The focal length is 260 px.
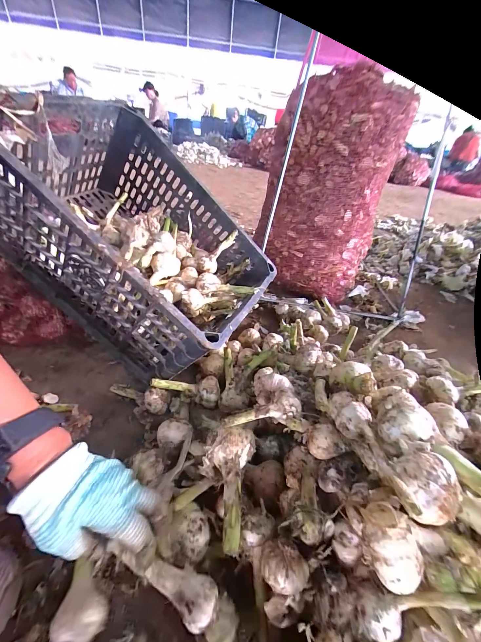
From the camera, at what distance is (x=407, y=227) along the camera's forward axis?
1.615m

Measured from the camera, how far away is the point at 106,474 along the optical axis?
0.793 feet

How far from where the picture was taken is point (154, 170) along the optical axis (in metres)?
0.545

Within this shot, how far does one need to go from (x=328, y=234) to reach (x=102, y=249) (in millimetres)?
615

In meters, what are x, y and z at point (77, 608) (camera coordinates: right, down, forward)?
(-0.157, 0.276, 0.248)

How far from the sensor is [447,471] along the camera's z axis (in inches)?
7.95

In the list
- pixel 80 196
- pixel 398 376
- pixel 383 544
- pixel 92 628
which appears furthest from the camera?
pixel 80 196

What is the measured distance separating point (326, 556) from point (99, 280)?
0.449 meters

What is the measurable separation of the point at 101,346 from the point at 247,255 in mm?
394

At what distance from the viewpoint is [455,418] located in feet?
0.983

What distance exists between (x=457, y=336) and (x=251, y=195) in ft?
5.213

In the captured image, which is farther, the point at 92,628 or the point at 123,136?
the point at 123,136

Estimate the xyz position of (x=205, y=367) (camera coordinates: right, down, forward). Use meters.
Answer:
(-0.072, 0.095, 0.525)

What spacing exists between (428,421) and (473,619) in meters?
0.136

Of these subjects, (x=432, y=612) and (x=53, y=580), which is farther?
(x=53, y=580)

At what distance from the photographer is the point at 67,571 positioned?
0.983ft

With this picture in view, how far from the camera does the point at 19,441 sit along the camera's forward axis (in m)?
0.214

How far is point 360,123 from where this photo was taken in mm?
603

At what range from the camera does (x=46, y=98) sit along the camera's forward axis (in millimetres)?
379

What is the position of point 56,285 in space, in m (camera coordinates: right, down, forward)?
(-0.333, -0.064, 0.468)

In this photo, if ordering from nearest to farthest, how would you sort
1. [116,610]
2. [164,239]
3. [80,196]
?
[116,610]
[164,239]
[80,196]

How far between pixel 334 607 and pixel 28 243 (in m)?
0.604

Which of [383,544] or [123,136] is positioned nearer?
[383,544]
